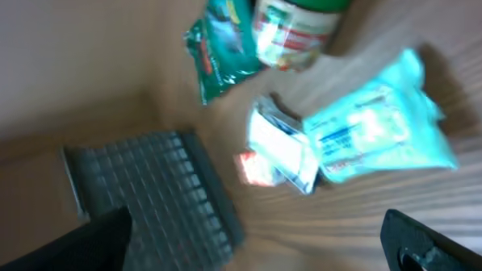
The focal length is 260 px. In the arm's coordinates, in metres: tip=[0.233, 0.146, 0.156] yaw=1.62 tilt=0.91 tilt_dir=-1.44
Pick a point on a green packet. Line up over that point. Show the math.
Green packet: pixel (375, 133)
Spot straight below the gripper: (429, 112)
Gap right in the image ≈ -0.028 m
Gap up in the image ≈ -0.026 m
Image right, in the arm's axes = (cos(yaw), sin(yaw)) = (cos(1.62), sin(1.62)) = (-0.049, 0.999)
Image up, in the arm's axes = (-sin(yaw), cos(yaw)) = (-0.999, -0.049)
Move = gap right × image right + gap up × image up = -0.028 × (-0.049, 0.999) + (-0.026) × (-0.999, -0.049) = (0.027, -0.027) m
Goal = tip + move = (0.233, 0.146) + (0.027, -0.027) = (0.260, 0.119) m
Distance to move = √(0.027² + (-0.027)²) = 0.038 m
Lined up already (within 0.02 m)? 0.038 ≥ 0.02, so no
